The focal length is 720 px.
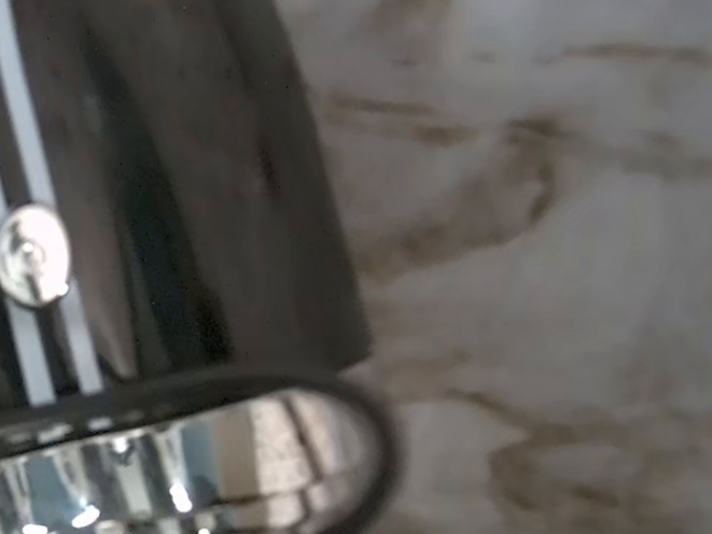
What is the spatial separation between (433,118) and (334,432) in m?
0.040

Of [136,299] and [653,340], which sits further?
[653,340]

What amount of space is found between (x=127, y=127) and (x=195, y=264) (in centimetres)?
1.4

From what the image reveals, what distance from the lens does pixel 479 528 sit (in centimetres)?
9.7

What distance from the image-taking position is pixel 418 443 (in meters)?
0.098

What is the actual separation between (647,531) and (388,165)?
4.8 centimetres

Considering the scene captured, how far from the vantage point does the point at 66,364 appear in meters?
0.071

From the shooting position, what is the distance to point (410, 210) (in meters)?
0.097

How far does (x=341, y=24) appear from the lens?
9.7 cm

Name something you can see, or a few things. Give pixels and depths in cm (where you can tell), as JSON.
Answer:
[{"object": "black cable", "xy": [387, 445]}, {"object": "black electric shaver", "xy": [122, 176], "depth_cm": 7.0}]

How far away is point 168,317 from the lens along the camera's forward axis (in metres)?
0.070

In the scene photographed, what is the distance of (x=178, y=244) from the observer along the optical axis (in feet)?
0.230

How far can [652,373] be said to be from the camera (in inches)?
3.65

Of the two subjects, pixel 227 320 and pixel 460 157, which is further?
pixel 460 157

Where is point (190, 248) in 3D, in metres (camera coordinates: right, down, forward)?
(-0.016, -0.002, 0.070)

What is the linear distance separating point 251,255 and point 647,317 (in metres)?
0.045

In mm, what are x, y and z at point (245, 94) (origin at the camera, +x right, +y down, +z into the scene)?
(-11, -16, 74)
